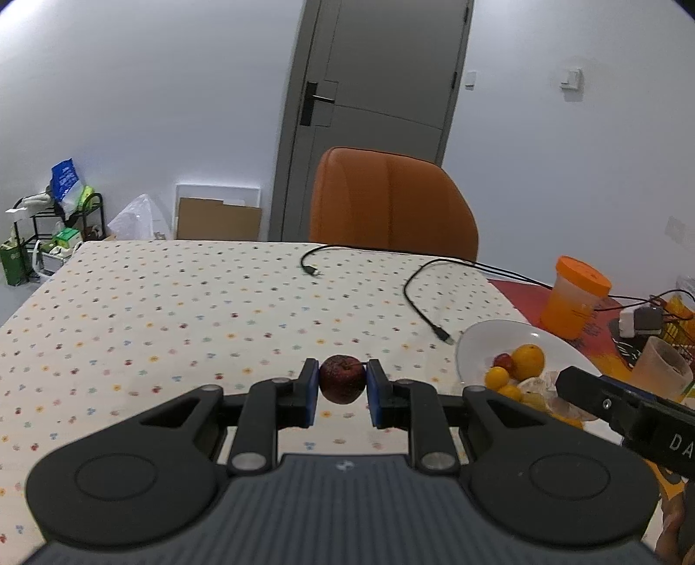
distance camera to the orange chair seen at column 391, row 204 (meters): 0.73
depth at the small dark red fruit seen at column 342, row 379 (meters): 0.13
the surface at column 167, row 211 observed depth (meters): 1.54
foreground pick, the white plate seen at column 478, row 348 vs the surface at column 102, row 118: white plate seen at column 478, row 348
